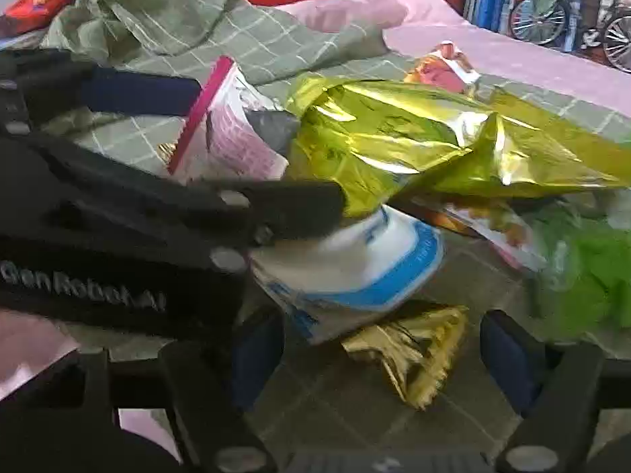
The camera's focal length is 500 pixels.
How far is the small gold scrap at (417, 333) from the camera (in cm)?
15.6
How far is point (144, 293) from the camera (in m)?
0.086
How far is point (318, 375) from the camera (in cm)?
15.6
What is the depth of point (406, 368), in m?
0.144
